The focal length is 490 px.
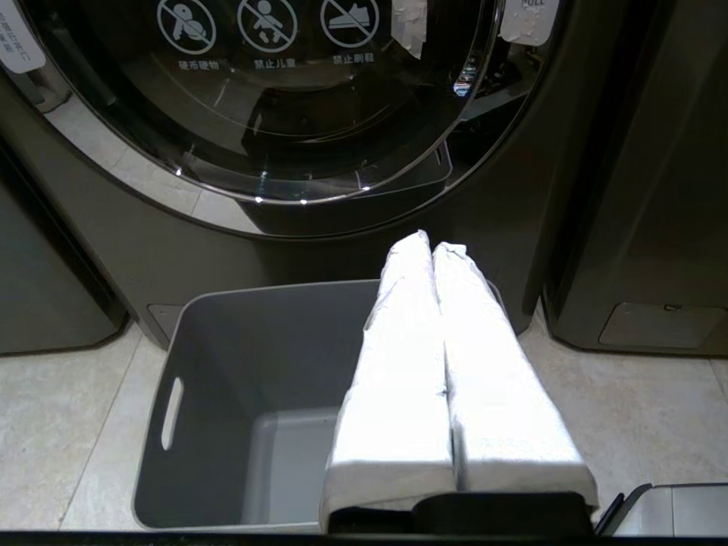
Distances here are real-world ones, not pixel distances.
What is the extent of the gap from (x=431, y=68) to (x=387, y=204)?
0.541ft

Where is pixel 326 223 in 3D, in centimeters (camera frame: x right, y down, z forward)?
(-4.5, -6.2, 61.0)

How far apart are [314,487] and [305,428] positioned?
0.095 metres

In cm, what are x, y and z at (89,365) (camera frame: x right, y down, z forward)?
(-49.5, 16.6, 90.8)

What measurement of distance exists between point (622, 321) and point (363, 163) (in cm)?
49.6

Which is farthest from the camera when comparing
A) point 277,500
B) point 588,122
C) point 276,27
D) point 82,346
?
point 82,346

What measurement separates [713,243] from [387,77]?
0.473m

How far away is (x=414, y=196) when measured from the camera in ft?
1.932

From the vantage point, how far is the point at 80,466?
77.7 centimetres

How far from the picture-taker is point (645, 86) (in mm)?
497

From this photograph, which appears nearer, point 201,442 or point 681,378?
point 201,442

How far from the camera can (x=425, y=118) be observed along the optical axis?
529mm

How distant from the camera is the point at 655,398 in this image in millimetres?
787

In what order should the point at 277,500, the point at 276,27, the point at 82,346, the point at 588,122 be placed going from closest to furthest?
the point at 276,27 → the point at 588,122 → the point at 277,500 → the point at 82,346

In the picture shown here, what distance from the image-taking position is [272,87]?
507mm

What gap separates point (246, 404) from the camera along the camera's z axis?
0.711m

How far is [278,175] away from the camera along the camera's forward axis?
0.583 meters

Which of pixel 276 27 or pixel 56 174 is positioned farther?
pixel 56 174

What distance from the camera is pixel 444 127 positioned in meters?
0.531

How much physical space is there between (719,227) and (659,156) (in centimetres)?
14.4

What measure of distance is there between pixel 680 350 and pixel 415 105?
633mm

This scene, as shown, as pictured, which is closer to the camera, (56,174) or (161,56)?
(161,56)

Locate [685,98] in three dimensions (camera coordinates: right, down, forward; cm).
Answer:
(32.9, -17.8, 48.8)
